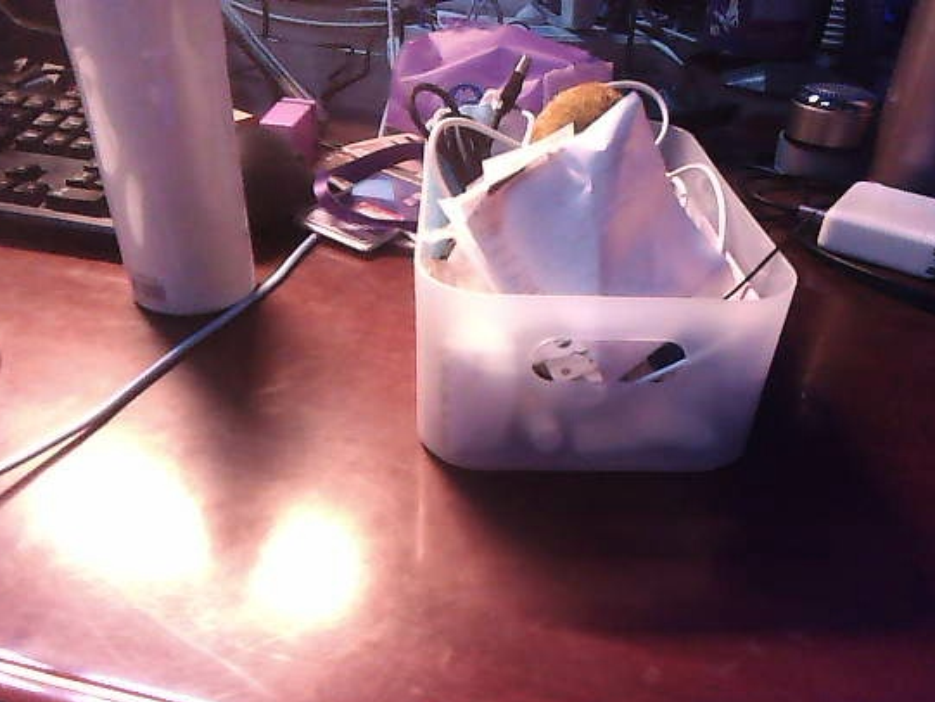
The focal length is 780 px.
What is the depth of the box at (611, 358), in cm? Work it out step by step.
Actual size ≈ 14.3 cm
Edge pixels: (416, 314), (760, 392)
Apparent size = √((760 − 416)² + (392 − 314)²) = 353 px
Depth = focal length × actual size ÷ apparent size = 780 × 14.3 ÷ 353 = 31.6 cm
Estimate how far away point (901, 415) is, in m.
0.384
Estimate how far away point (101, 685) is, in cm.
24.3
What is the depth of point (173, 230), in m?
0.391
